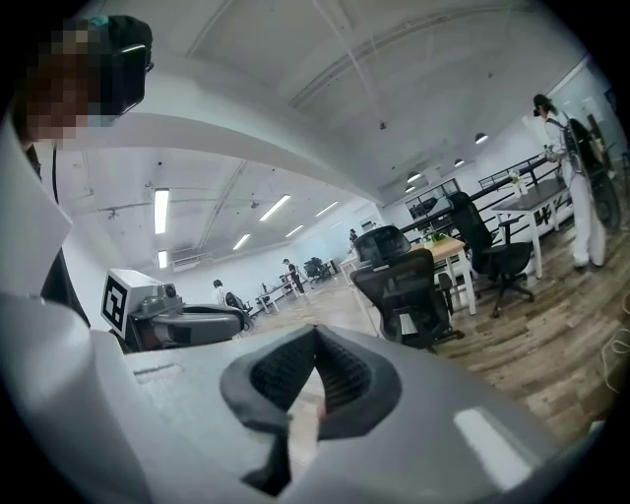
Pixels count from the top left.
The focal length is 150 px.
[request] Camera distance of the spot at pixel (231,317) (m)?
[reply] roughly 0.16 m
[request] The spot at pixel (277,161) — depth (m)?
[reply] roughly 1.29 m
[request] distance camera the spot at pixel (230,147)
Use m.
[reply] roughly 0.86 m
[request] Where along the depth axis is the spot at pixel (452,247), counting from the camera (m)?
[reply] roughly 1.06 m
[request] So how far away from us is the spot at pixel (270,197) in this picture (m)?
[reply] roughly 4.65 m
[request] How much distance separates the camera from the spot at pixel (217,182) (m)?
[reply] roughly 2.64 m
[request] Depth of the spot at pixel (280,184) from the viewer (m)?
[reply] roughly 4.22 m
